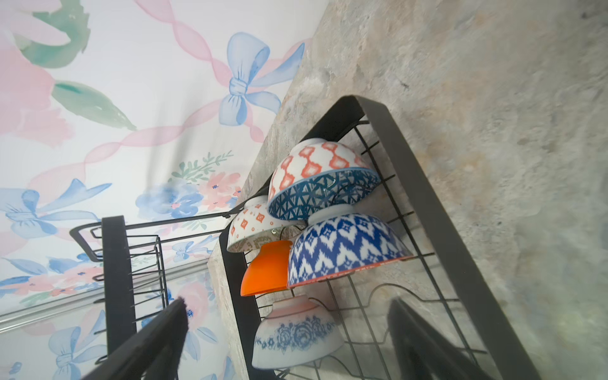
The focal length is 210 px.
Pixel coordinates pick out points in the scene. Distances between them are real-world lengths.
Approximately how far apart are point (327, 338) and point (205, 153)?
13.82 inches

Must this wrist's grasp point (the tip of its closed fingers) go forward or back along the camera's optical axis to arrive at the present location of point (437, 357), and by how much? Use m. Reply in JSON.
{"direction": "back", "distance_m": 0.025}

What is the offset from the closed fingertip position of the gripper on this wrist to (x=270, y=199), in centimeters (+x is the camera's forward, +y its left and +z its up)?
(10.4, 1.5, 4.2)

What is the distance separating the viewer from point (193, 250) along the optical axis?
0.723 metres

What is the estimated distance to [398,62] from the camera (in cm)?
21.5

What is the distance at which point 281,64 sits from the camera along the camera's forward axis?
0.335 m

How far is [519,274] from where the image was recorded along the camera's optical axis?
15.8 cm

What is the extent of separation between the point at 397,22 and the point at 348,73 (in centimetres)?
6.4

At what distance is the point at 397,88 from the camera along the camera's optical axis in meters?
0.217

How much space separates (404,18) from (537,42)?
0.104m

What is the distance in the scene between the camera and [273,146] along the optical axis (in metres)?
0.401

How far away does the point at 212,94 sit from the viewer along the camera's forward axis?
1.080 ft

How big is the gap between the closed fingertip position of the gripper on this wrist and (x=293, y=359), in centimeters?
17.0

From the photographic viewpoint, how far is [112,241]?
210 mm

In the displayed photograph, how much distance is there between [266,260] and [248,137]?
24.3cm

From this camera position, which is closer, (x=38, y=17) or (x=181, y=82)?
(x=38, y=17)

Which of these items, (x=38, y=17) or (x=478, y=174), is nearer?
(x=478, y=174)

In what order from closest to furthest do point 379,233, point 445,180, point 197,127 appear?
point 379,233, point 445,180, point 197,127

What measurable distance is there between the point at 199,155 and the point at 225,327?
1.824 feet

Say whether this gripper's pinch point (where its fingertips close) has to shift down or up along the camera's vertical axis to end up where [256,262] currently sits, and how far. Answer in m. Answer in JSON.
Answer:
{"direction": "down", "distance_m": 0.039}

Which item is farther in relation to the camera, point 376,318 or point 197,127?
point 197,127

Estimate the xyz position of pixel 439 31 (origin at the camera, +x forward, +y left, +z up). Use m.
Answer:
(0.186, -0.133, 0.130)

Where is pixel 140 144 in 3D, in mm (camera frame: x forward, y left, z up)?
(346, 238, 70)

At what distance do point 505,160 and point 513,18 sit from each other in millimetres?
93

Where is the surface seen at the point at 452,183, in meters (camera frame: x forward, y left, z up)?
(0.186, -0.145, 0.006)

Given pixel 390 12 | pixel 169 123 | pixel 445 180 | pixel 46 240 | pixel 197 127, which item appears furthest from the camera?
pixel 46 240

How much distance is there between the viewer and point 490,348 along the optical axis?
123mm
